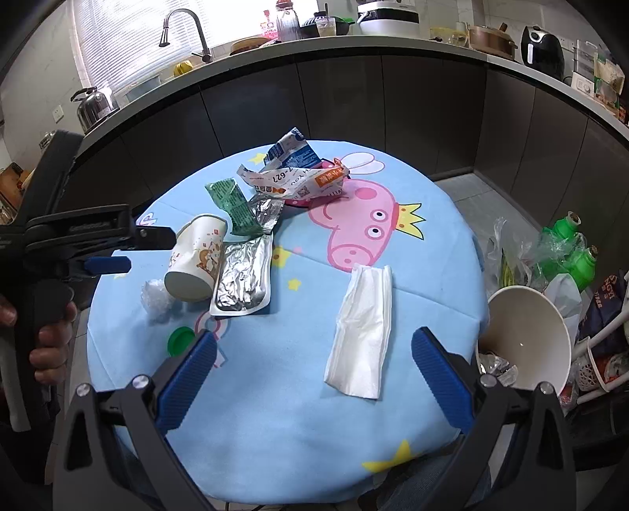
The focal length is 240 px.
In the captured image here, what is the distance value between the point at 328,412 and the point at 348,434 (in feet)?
0.075

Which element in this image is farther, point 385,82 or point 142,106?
point 385,82

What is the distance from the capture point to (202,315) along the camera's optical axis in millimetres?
227

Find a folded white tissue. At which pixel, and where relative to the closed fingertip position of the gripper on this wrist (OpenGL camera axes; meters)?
(364, 334), offset (0.037, -0.020, -0.050)

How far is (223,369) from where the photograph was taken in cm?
18.7

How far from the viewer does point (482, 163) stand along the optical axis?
1.126m

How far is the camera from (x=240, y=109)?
0.689 meters

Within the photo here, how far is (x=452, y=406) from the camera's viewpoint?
6.4 cm

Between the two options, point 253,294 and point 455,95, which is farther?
point 455,95

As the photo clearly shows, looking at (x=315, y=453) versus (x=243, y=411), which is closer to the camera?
(x=315, y=453)

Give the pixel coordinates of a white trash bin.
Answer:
[527,338]

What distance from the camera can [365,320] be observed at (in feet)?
0.608

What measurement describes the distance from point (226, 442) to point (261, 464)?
3.4 centimetres

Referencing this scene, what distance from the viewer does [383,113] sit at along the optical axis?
0.846 m

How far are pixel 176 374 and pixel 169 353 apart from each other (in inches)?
6.37

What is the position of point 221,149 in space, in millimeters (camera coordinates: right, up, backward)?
(-347, 414, -775)

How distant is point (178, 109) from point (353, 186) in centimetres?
72.1

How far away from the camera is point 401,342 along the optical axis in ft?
0.584

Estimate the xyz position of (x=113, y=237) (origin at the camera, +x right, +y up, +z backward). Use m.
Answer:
(-0.121, 0.014, -0.106)
